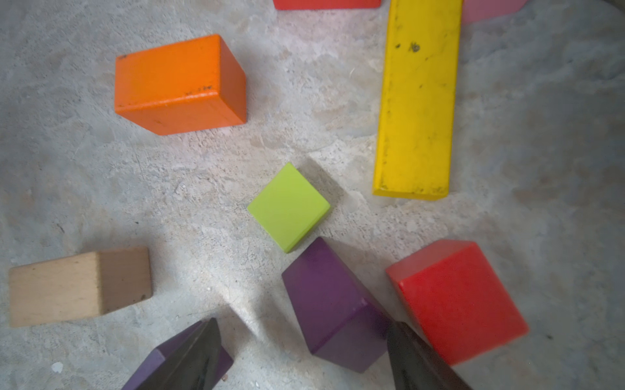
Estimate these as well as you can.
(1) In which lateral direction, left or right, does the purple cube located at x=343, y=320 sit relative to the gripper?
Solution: right
